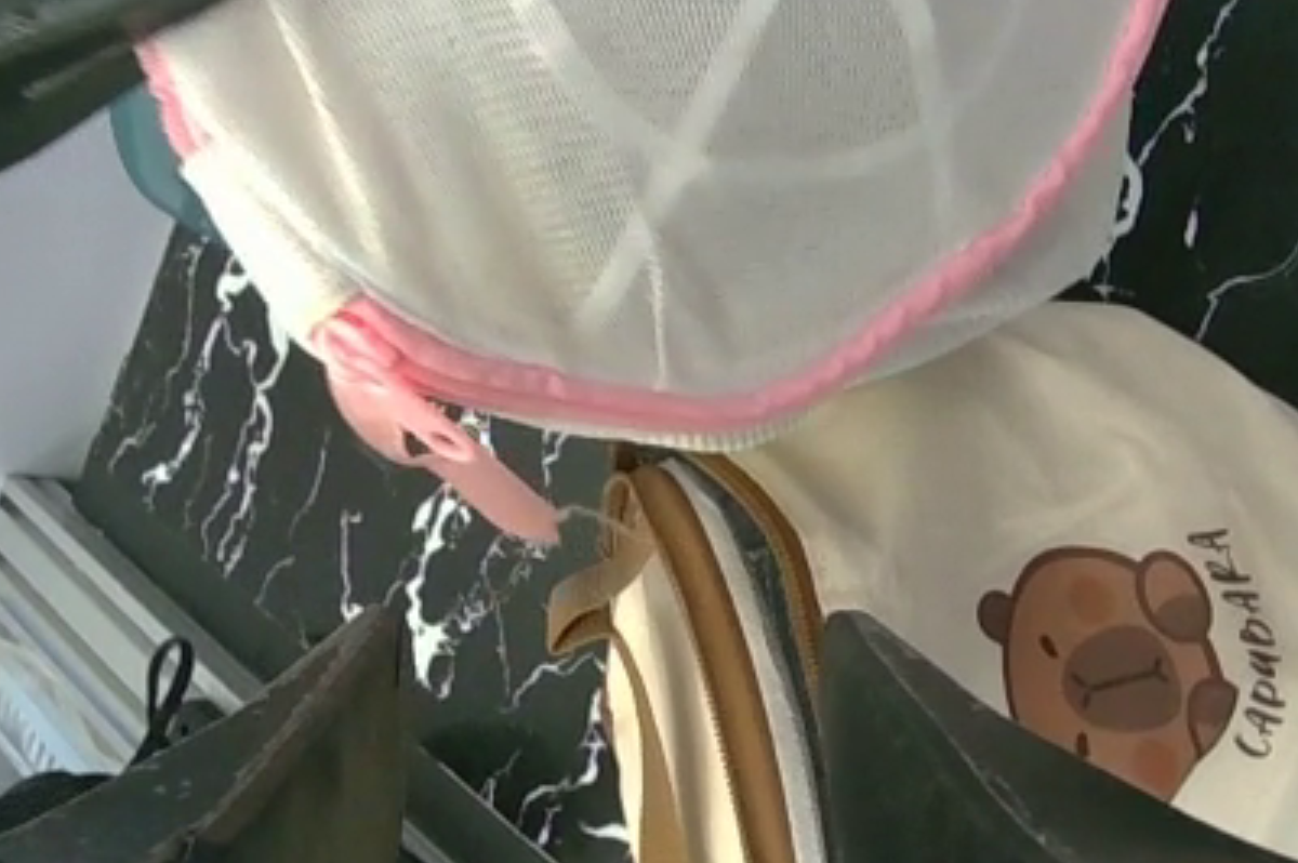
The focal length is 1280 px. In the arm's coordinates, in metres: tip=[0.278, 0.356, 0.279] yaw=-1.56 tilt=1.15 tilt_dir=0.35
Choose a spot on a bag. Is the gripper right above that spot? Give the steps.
Bag: at (773, 4)
Spot straight below the gripper: (1046, 654)
Gap right in the image: about 0.019 m (measured parallel to the ground, though from here the point appears left of the landing spot)
Gap up in the image: about 0.078 m
Image right, in the arm's axes = (cos(yaw), sin(yaw)) = (cos(-1.56), sin(-1.56)) = (0.011, -1.000)
Image up, in the arm's axes = (-sin(yaw), cos(yaw)) = (1.000, 0.011)
Move = gap right * image right + gap up * image up = 0.019 * (0.011, -1.000) + 0.078 * (1.000, 0.011) = (0.078, -0.018) m
Target = tip + move = (0.278, 0.356) + (0.078, -0.018) = (0.356, 0.338) m
Distance to move = sqrt(0.078^2 + (-0.018)^2) = 0.080 m
Lined up (within 0.02 m)? 0.080 >= 0.02, so no
